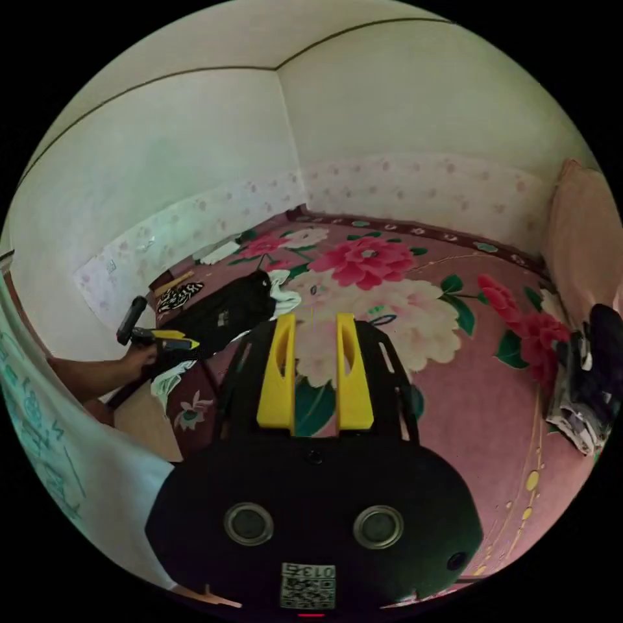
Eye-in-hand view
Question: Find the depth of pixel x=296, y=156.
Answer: 1.887 m.

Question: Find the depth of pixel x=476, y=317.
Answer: 0.547 m.

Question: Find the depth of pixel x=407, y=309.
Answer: 0.653 m.

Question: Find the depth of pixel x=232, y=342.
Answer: 0.664 m.

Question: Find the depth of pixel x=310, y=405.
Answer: 0.444 m.

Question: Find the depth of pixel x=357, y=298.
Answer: 0.761 m.

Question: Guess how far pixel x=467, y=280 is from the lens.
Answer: 0.719 m.

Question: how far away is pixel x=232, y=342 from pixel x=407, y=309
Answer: 0.696 m.

